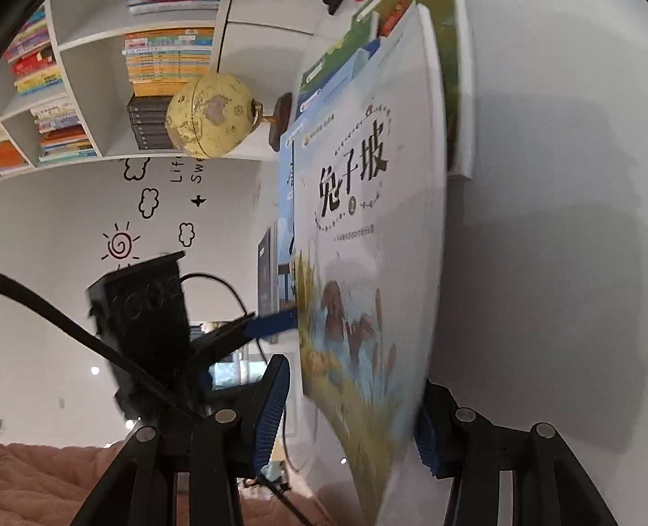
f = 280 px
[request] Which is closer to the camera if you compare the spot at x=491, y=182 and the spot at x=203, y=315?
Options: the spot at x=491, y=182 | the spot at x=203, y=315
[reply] the spot at x=491, y=182
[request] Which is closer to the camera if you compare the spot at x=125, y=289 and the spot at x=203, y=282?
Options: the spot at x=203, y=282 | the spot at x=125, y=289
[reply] the spot at x=125, y=289
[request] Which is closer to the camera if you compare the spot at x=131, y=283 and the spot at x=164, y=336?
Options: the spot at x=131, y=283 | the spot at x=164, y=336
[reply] the spot at x=131, y=283
